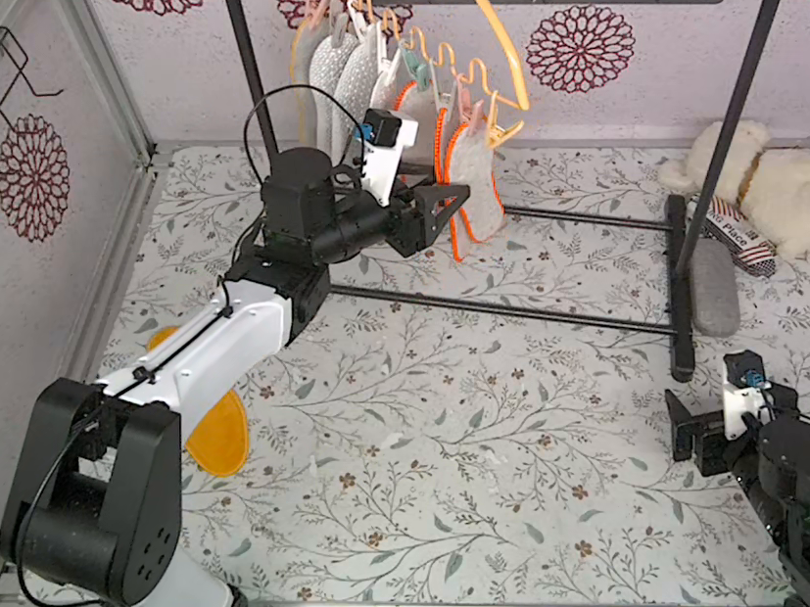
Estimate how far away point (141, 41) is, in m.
1.114
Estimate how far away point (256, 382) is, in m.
0.961
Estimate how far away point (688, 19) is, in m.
1.109
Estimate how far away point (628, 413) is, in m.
0.934
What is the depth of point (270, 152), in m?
0.966
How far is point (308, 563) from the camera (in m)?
0.821
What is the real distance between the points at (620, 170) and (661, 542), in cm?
58.6
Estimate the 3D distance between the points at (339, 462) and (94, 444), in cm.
43.8
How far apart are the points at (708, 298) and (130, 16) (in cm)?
92.8
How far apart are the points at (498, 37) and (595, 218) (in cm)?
54.6
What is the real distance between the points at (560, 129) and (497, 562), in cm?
71.9
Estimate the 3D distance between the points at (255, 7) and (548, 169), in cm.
52.3
